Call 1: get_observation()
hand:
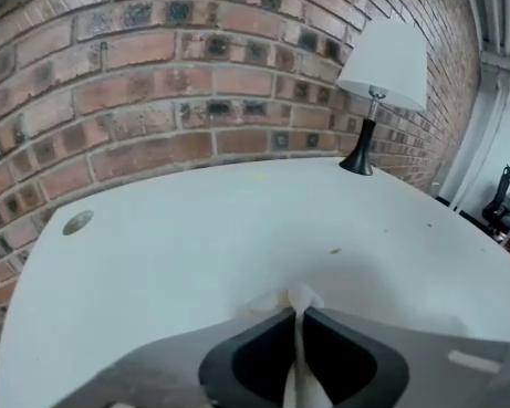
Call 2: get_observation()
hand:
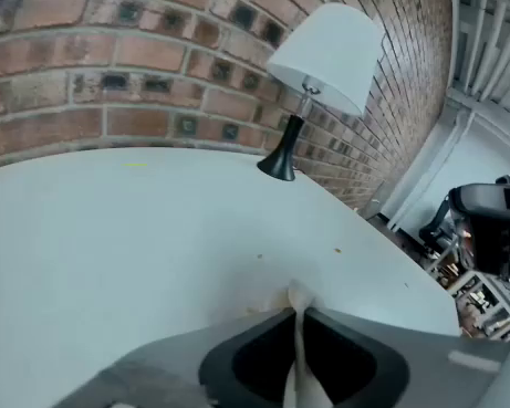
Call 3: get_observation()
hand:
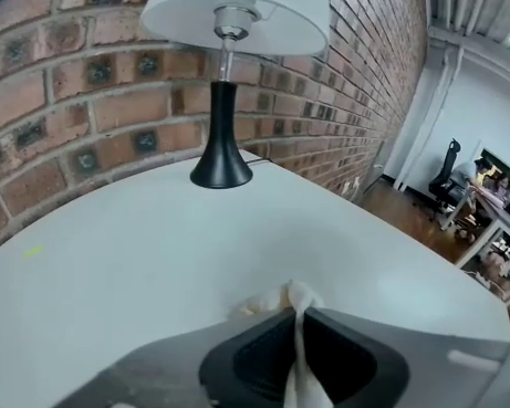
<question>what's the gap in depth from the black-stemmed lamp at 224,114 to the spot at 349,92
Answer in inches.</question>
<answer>about 13.8 inches</answer>
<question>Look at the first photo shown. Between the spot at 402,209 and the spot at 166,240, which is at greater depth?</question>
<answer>the spot at 402,209</answer>
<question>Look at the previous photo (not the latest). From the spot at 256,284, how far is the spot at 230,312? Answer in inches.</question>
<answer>about 1.3 inches</answer>
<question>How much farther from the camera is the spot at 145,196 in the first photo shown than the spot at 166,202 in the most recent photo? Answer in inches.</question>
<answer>2.1 inches</answer>
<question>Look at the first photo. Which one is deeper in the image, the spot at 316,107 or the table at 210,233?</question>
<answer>the spot at 316,107</answer>
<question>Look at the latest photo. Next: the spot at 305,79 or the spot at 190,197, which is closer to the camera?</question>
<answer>the spot at 190,197</answer>
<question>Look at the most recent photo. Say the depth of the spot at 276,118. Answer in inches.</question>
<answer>about 16.6 inches</answer>
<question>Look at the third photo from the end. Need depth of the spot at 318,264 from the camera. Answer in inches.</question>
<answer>about 5.7 inches</answer>
